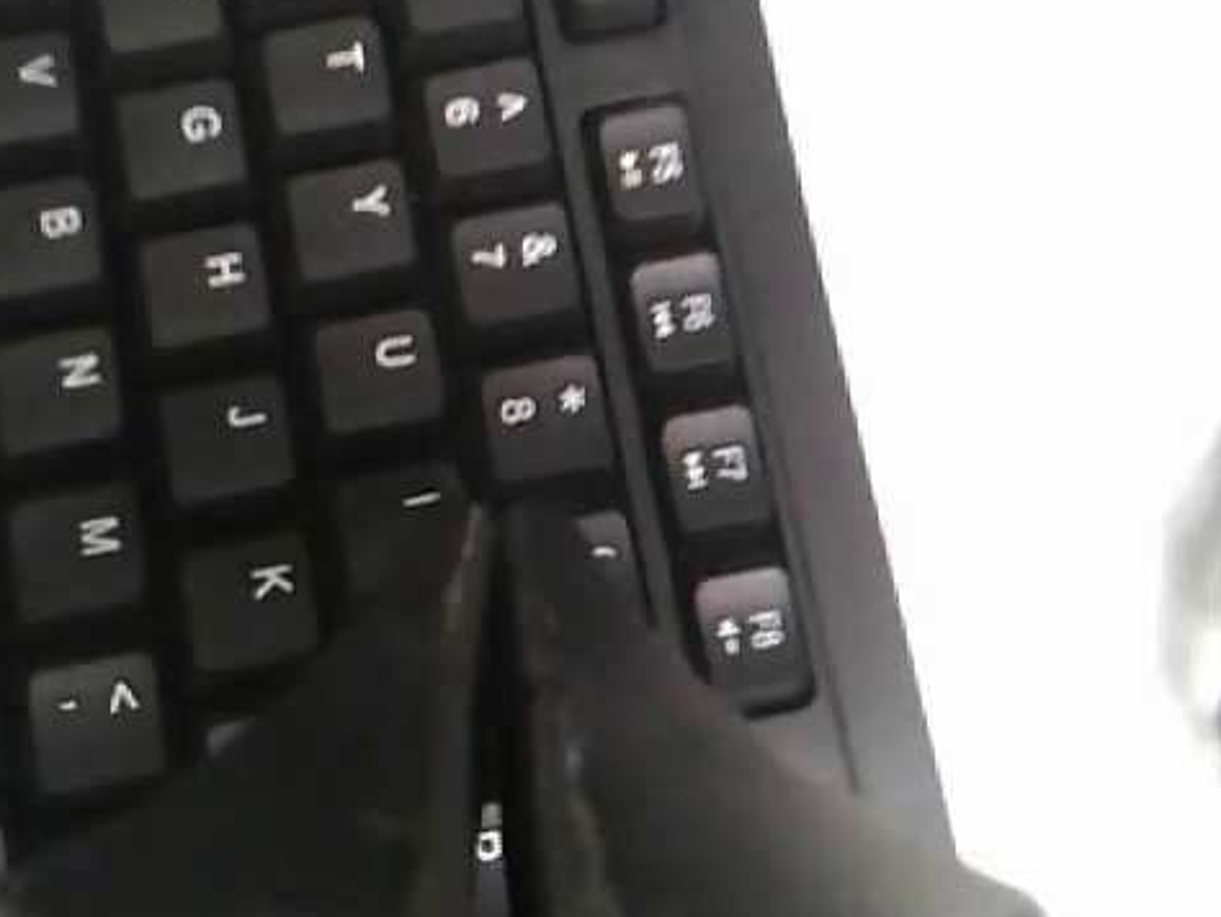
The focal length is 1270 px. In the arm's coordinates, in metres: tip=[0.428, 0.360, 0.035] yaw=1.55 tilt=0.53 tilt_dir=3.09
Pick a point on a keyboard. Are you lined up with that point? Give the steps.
Keyboard: at (233, 155)
Spot straight below the gripper: (481, 631)
Error right in the image ~ -0.031 m
Error up in the image ~ 0.057 m
Image right, in the arm's axes = (cos(yaw), sin(yaw)) = (cos(1.55), sin(1.55)) = (0.021, 1.000)
Image up, in the arm's axes = (-sin(yaw), cos(yaw)) = (-1.000, 0.021)
Move = error right * image right + error up * image up = -0.031 * (0.021, 1.000) + 0.057 * (-1.000, 0.021) = (-0.058, -0.030) m
Target = tip + move = (0.428, 0.360) + (-0.058, -0.030) = (0.370, 0.330) m
Distance to move = sqrt((-0.058)**2 + (-0.030)**2) = 0.065 m
Lined up (within 0.02 m)? 0.065 >= 0.02, so no
